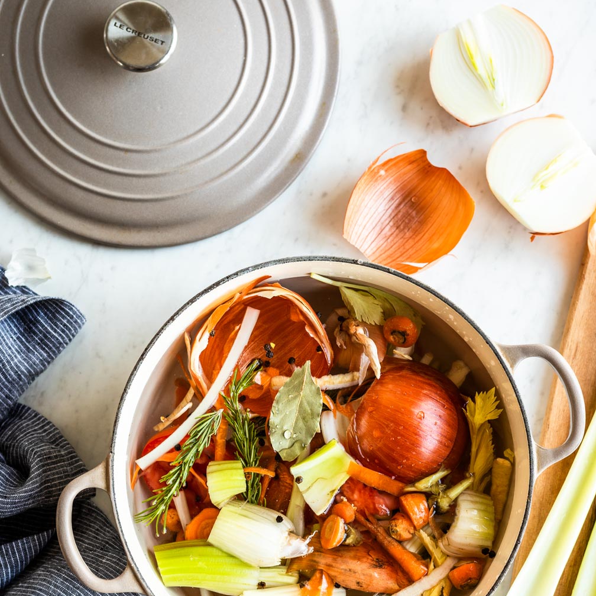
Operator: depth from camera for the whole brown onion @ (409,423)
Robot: About 69.2 centimetres.
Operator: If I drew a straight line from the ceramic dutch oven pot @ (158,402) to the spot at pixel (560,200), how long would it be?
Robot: About 31.2 centimetres.
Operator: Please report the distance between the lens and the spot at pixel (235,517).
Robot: About 69.3 centimetres.
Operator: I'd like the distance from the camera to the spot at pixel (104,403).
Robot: About 76.6 centimetres.
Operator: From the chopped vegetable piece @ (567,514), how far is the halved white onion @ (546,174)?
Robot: About 23.6 centimetres.
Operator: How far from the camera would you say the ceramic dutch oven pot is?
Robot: About 73.8 centimetres.
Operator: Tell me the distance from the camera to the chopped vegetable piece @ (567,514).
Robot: About 74.6 centimetres.
